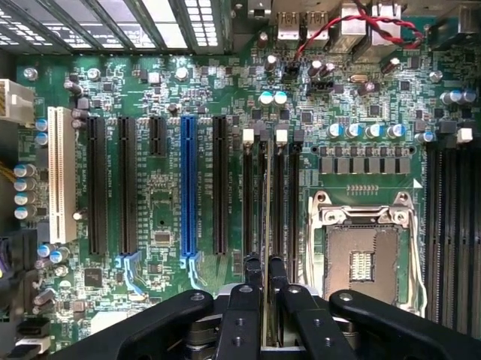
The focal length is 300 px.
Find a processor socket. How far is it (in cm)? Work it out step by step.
Location: (360, 262)
Edges: (306, 252), (419, 253)
Apparent size = √((419 − 306)² + (253 − 252)²) = 113 px
Physical size ≈ 7.7 cm
Distance from the camera = focal length × physical size / apparent size = 300 × 7.7 / 113 = 20.4 cm
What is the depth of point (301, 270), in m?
0.199
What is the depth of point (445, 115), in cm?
20.0
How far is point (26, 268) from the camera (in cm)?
18.8
